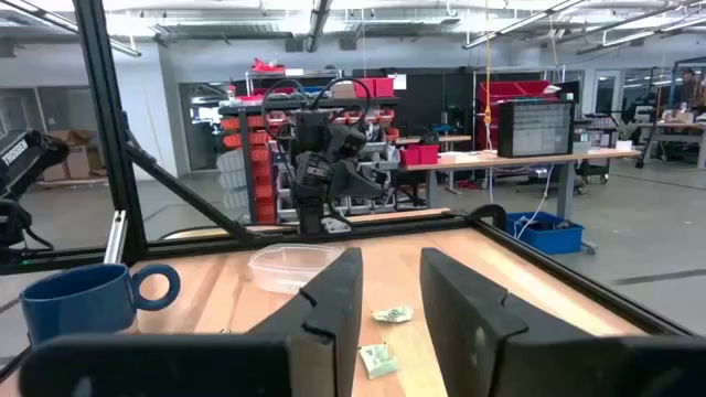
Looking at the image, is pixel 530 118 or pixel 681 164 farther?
pixel 681 164

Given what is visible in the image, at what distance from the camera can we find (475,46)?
5.217 meters

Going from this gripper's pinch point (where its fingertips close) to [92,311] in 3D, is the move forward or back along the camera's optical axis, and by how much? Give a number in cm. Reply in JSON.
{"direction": "forward", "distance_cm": 29.2}

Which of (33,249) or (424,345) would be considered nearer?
(424,345)

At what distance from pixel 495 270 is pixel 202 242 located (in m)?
0.585

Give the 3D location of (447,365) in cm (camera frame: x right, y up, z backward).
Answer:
(2.2, -3.8, -8.3)

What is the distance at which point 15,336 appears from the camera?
0.469 meters

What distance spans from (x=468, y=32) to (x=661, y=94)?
285.6 cm

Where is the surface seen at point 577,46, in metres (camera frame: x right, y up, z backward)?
(3.194, 2.208, -5.077)

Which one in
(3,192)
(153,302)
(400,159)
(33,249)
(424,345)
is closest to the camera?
(424,345)

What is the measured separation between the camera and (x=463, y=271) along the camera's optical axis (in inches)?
3.41

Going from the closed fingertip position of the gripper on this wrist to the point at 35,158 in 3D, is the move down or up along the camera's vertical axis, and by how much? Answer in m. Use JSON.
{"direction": "up", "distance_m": 0.104}

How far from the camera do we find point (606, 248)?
272.7 centimetres

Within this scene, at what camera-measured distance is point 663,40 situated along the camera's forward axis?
16.540ft

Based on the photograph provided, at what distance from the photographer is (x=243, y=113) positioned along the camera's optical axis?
2562 mm

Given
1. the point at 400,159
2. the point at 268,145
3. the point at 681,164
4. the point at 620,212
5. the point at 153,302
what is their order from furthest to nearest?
the point at 681,164 → the point at 620,212 → the point at 268,145 → the point at 400,159 → the point at 153,302

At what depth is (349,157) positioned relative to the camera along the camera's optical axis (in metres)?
0.630

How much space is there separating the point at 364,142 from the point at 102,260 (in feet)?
1.837

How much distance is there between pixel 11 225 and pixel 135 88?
522.0cm

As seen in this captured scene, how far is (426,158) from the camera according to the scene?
2371 millimetres

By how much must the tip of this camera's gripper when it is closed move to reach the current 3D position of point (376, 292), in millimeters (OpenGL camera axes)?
(23, -121, -433)

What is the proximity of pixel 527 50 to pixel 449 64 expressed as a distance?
3.776 feet

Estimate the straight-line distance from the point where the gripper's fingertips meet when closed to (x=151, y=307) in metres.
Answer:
0.484

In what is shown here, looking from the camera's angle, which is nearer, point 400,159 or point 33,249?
point 33,249

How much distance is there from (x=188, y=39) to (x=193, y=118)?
1119 millimetres

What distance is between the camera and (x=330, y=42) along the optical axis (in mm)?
5188

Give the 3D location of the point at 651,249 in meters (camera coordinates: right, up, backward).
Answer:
(2.230, -0.368, -2.660)
